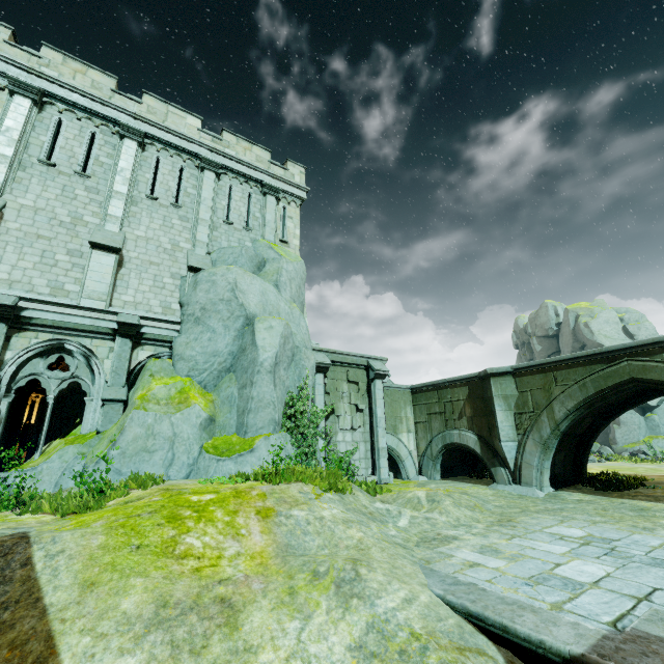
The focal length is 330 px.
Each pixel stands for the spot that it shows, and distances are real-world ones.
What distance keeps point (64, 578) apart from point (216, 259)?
473 inches

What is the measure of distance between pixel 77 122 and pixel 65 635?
54.6 ft

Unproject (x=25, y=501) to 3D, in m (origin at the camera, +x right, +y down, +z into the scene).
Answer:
(-7.16, 3.96, 7.75)

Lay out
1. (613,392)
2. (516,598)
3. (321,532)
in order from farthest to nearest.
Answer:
(613,392), (321,532), (516,598)

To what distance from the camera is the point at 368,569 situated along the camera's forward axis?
499 centimetres

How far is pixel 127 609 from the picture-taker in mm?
3885

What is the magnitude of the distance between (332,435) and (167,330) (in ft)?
26.6

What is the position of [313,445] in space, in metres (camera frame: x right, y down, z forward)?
(-0.64, 4.02, 11.73)

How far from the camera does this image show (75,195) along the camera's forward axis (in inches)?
486

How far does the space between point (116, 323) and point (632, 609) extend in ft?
44.2

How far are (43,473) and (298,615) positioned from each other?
916 cm

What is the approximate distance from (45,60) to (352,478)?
68.7 ft

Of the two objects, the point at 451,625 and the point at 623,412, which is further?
the point at 623,412

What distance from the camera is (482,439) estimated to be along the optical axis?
14.7m

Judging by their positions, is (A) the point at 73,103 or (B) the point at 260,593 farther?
(A) the point at 73,103

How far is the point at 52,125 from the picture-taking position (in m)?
12.6

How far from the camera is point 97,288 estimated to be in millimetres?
11336

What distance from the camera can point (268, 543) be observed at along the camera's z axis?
5688 mm

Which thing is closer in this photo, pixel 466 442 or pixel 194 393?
pixel 194 393

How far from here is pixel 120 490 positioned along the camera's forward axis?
759 centimetres

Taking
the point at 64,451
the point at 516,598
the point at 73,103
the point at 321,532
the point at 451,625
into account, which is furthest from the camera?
the point at 73,103

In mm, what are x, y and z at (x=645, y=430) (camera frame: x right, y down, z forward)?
(30250, 9450, 32000)

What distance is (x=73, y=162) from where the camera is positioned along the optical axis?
12.7m
